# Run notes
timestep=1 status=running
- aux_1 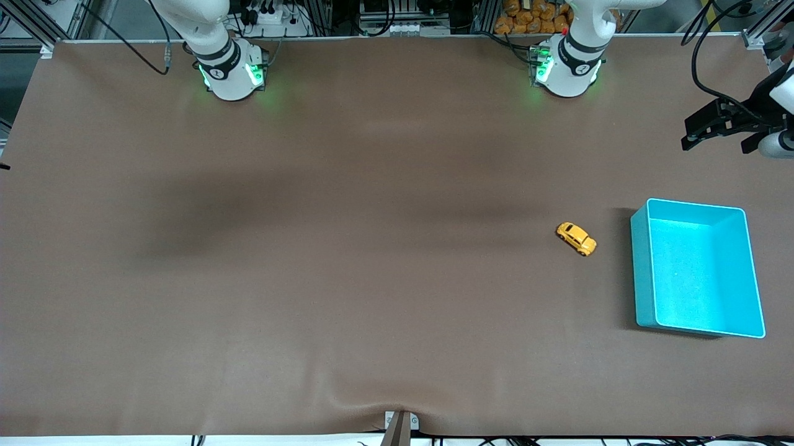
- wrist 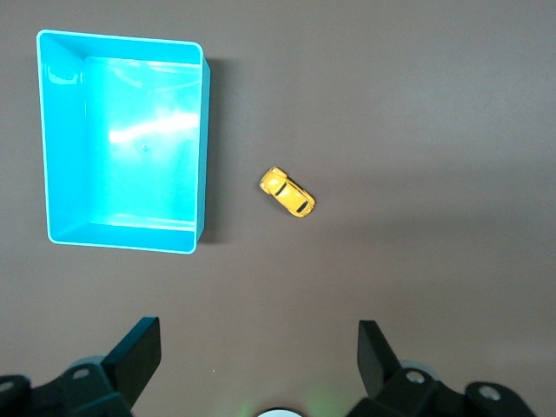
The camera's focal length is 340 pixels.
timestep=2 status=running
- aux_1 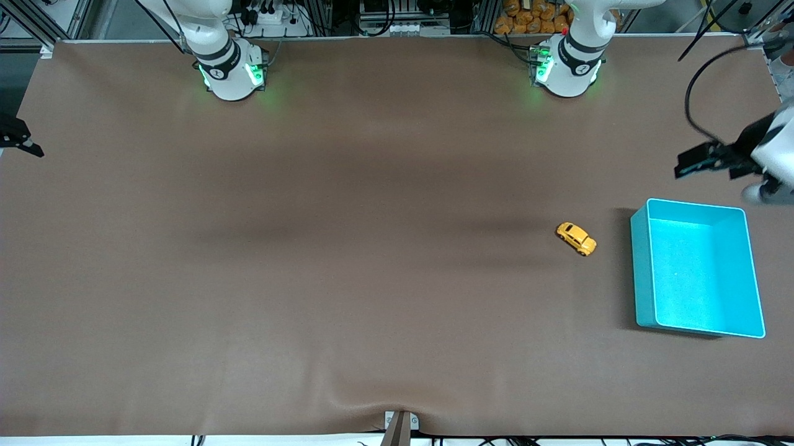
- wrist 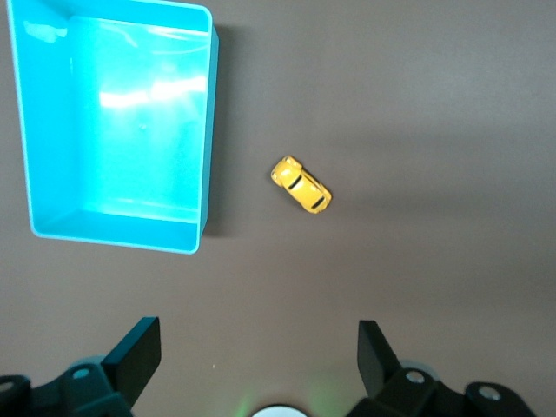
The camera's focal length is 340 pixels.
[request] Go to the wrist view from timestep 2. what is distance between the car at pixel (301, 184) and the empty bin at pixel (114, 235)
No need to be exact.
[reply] approximately 29 cm
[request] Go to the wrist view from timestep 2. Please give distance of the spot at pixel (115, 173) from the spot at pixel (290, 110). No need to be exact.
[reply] approximately 31 cm
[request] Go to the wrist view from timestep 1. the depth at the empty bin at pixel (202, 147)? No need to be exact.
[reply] approximately 56 cm
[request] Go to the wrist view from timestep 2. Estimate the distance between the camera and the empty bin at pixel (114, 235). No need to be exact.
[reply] approximately 50 cm
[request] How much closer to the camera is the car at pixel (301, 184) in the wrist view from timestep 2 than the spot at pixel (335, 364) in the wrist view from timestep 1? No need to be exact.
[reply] 17 cm
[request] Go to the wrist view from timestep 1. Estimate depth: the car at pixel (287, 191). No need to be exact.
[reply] approximately 59 cm
